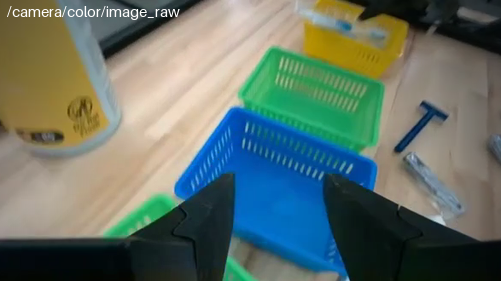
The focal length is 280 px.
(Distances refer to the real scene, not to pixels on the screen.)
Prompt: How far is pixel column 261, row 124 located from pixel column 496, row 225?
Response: Somewhere around 28.2 cm.

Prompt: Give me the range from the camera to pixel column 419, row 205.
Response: The depth is 30.1 cm.

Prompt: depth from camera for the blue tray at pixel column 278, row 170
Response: Estimated at 30.6 cm.

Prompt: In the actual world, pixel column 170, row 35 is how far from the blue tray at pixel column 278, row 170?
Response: 29.9 cm

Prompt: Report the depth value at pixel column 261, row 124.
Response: That's 28.2 cm.

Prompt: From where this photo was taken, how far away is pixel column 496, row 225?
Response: Its depth is about 29.5 cm.

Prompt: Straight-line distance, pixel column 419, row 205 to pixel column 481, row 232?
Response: roughly 6.7 cm

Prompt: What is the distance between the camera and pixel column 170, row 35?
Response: Close to 45.1 cm.

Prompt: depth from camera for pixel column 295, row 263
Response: Roughly 24.8 cm.

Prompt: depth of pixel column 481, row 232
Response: I'd estimate 28.8 cm.

